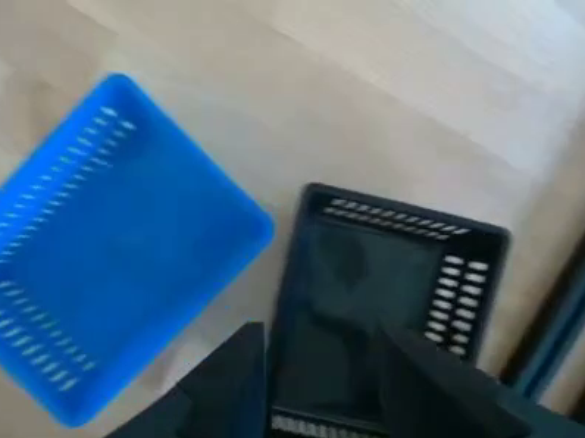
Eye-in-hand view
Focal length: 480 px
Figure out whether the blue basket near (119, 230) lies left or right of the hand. left
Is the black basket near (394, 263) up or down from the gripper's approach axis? down
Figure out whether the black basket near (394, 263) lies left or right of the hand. right
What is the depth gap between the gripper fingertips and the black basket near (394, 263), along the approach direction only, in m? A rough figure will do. 0.19
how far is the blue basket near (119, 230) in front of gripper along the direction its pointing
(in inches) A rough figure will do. 7
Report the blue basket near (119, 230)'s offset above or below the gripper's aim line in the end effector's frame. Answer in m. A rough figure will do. down: 0.03
